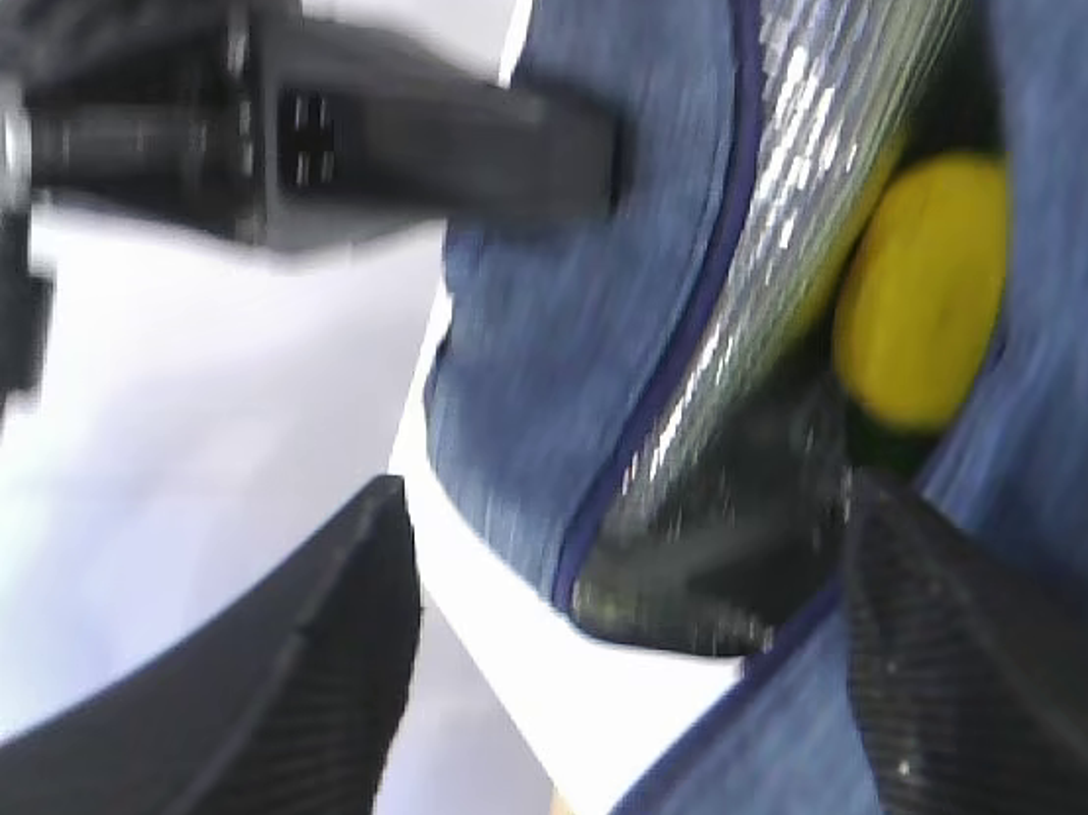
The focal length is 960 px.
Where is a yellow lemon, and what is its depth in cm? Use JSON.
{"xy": [925, 283], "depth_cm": 20.5}
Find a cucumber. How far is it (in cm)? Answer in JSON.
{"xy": [739, 519], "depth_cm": 23.9}
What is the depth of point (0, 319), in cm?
16.9
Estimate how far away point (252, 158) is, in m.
0.184
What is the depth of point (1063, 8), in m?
0.102
